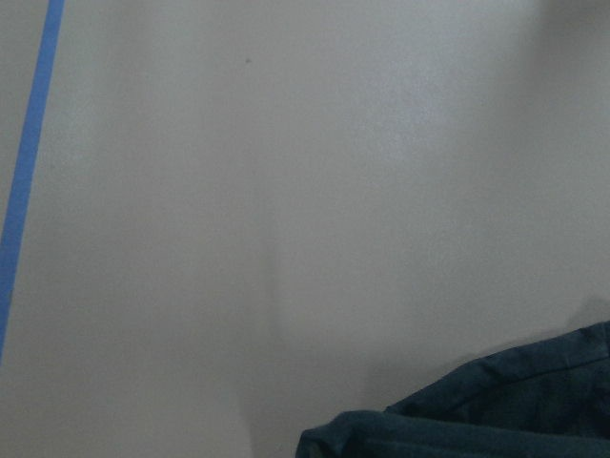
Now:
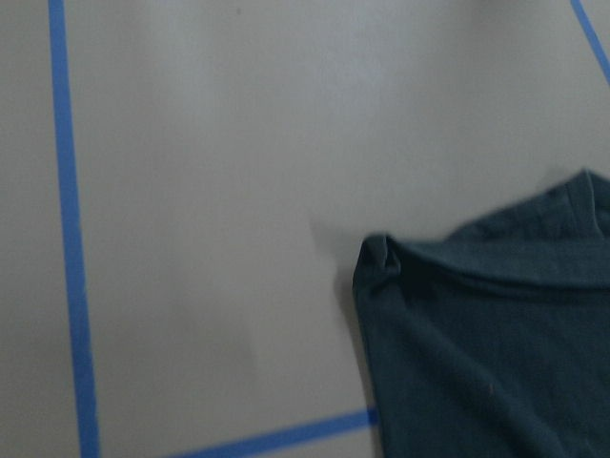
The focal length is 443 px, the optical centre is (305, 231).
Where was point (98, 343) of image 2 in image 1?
out of view
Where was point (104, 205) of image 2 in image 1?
[37, 306]
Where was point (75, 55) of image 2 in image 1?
[53, 123]
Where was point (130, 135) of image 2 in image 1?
[88, 223]
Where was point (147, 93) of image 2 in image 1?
[120, 177]
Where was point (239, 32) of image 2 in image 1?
[242, 117]
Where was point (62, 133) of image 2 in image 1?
[14, 211]
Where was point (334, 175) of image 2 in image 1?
[318, 305]
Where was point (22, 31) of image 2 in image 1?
[4, 89]
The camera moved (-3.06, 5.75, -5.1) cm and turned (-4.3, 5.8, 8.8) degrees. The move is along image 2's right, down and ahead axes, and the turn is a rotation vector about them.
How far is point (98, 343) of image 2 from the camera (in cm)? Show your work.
In image 1: out of view, so can't triangulate
Depth by eye: about 23.6 cm
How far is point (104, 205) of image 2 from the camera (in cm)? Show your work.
In image 1: (37, 306)
Lens distortion: small
Without the rotation = (37, 306) rotated by (4.3, -5.8, -8.8) degrees = (-11, 322)
Shift in y = 322 - 205 = 117 px
Pixels from centre = 322 - 231 = 91 px
Depth = (focal length * move down - pixels from centre * move ahead) / shift = (443 * 5.75 - 91 * (-5.1)) / 117 = (2547.25 - (-464.1)) / 117 = 3011.35 / 117 = 25.7 cm
